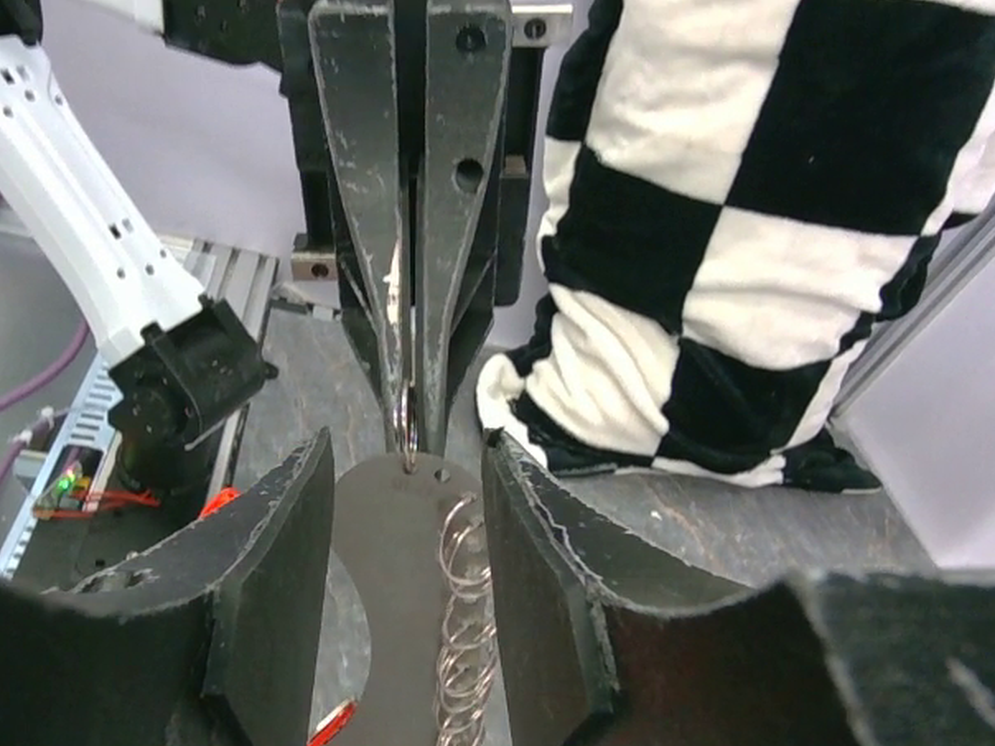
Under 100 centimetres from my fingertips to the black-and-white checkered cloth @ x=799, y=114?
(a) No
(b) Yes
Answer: b
